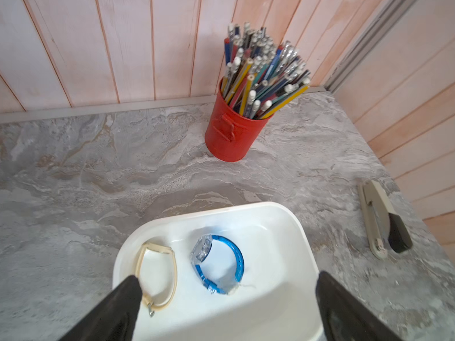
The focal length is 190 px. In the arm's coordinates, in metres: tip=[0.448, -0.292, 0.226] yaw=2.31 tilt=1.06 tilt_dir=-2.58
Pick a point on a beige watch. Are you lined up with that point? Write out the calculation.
Beige watch: at (173, 273)
Going straight down, the gripper lands at: (184, 295)
Error right in the image: about -0.017 m
Error up in the image: about 0.023 m
Image right, in the arm's axes = (cos(yaw), sin(yaw)) = (cos(2.31), sin(2.31)) = (-0.674, 0.739)
Image up, in the arm's axes = (-sin(yaw), cos(yaw)) = (-0.739, -0.674)
Move = error right * image right + error up * image up = -0.017 * (-0.674, 0.739) + 0.023 * (-0.739, -0.674) = (-0.006, -0.028) m
Goal = tip + move = (0.448, -0.292) + (-0.006, -0.028) = (0.442, -0.320) m
Length of the move = sqrt((-0.006)^2 + (-0.028)^2) = 0.029 m
Lined up (within 0.02 m)? 0.029 >= 0.02, so no
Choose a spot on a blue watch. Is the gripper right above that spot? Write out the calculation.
Blue watch: at (238, 259)
Going straight down, the gripper lands at: (184, 295)
Error right in the image: about 0.071 m
Error up in the image: about 0.041 m
Image right, in the arm's axes = (cos(yaw), sin(yaw)) = (cos(2.31), sin(2.31)) = (-0.674, 0.739)
Image up, in the arm's axes = (-sin(yaw), cos(yaw)) = (-0.739, -0.674)
Move = error right * image right + error up * image up = 0.071 * (-0.674, 0.739) + 0.041 * (-0.739, -0.674) = (-0.078, 0.025) m
Goal = tip + move = (0.448, -0.292) + (-0.078, 0.025) = (0.370, -0.267) m
Length of the move = sqrt((-0.078)^2 + 0.025^2) = 0.082 m
Lined up (within 0.02 m)? 0.082 >= 0.02, so no
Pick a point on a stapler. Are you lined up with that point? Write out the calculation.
Stapler: at (381, 220)
Going straight down, the gripper lands at: (184, 295)
Error right in the image: about 0.365 m
Error up in the image: about 0.117 m
Image right, in the arm's axes = (cos(yaw), sin(yaw)) = (cos(2.31), sin(2.31)) = (-0.674, 0.739)
Image up, in the arm's axes = (-sin(yaw), cos(yaw)) = (-0.739, -0.674)
Move = error right * image right + error up * image up = 0.365 * (-0.674, 0.739) + 0.117 * (-0.739, -0.674) = (-0.332, 0.191) m
Goal = tip + move = (0.448, -0.292) + (-0.332, 0.191) = (0.116, -0.101) m
Length of the move = sqrt((-0.332)^2 + 0.191^2) = 0.383 m
Lined up (within 0.02 m)? 0.383 >= 0.02, so no
